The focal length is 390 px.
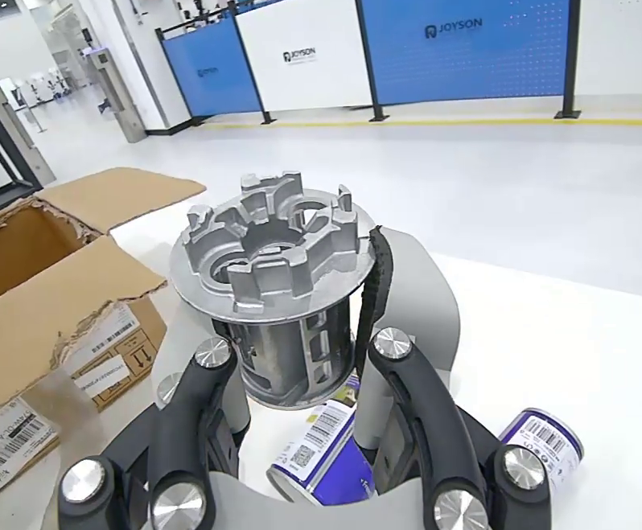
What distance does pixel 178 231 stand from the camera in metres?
0.746

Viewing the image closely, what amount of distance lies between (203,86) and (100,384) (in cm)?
452.5

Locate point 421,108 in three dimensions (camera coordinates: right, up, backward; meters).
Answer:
(0.790, 1.278, -3.167)

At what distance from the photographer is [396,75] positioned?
2.972m

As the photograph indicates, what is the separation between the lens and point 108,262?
12.93 inches

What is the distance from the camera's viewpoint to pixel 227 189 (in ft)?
8.956

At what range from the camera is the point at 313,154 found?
289.2cm

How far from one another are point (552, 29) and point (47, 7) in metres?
5.959

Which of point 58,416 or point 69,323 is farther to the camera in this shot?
point 58,416

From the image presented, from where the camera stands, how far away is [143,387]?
17.28 inches

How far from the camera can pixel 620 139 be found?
1.971 metres

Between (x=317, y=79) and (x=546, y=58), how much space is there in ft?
6.259

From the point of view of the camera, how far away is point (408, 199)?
200.7 cm

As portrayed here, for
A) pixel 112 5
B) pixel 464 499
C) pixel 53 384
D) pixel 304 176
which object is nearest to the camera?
pixel 464 499

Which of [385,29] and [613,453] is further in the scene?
[385,29]

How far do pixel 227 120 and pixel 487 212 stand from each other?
3.795 m

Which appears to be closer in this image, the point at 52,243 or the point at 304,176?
the point at 52,243

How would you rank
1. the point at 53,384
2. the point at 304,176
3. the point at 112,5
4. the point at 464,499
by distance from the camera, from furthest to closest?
the point at 112,5 > the point at 304,176 > the point at 53,384 > the point at 464,499

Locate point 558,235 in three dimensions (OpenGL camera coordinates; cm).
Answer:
(92.2, 10.8, -149.2)

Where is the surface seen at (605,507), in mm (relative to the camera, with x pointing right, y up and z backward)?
(178, -153, -232)

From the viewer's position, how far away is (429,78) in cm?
282.7

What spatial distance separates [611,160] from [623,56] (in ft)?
2.404

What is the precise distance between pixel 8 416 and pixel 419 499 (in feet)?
1.442
